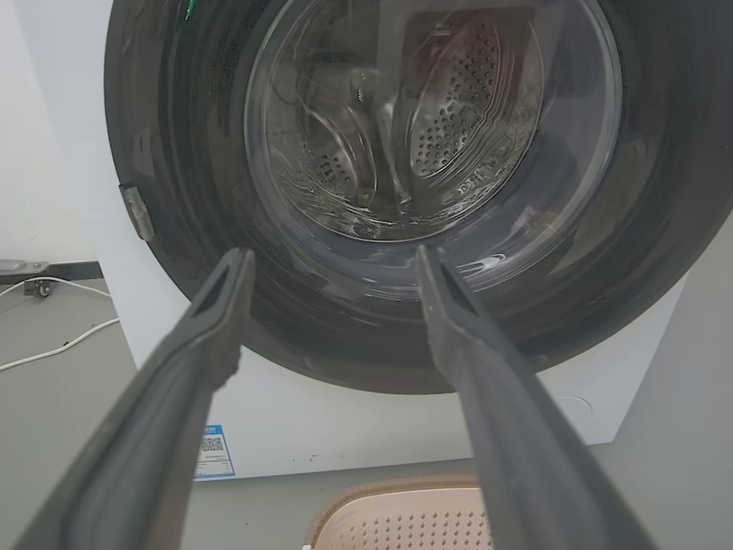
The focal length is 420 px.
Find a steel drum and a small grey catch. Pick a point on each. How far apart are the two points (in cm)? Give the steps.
Steel drum: pixel (430, 110), depth ≈ 39.4 cm
Small grey catch: pixel (137, 211), depth ≈ 32.7 cm
Gap across the image ≈ 26.6 cm
Depth gap = 39.4 - 32.7 = 6.7 cm
Straight-line distance = √(gap across the image² + depth gap²) = √(26.6² + 6.7²) = 27.4 cm
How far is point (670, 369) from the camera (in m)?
0.724
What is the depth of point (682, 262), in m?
0.346
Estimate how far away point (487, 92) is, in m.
0.385
